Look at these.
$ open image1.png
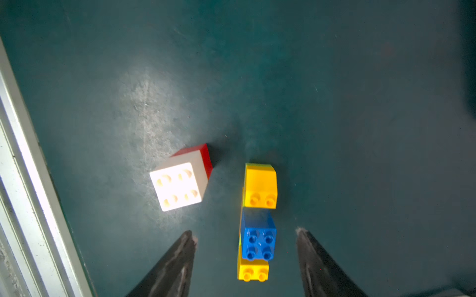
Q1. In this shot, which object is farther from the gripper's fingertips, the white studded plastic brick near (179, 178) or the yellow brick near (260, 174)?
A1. The yellow brick.

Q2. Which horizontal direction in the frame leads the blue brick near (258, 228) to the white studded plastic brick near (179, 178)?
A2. Left.

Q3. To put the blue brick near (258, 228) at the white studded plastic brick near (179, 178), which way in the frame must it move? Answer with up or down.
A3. Up.

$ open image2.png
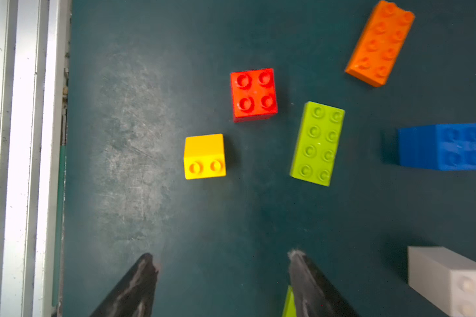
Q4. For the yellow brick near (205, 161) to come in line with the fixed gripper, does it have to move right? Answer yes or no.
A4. Yes.

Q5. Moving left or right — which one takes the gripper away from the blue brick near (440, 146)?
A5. Left.

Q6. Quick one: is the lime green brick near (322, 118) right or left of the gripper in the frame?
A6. Right.

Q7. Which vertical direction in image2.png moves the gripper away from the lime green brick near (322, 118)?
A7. Down.

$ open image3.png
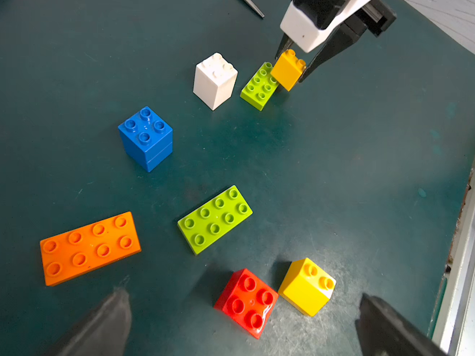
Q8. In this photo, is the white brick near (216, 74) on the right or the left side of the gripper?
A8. Left.

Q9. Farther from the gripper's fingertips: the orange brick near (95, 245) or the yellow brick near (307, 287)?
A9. The orange brick.

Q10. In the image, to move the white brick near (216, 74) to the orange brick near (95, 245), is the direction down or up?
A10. Down.

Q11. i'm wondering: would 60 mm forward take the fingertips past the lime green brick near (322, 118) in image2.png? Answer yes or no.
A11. No.

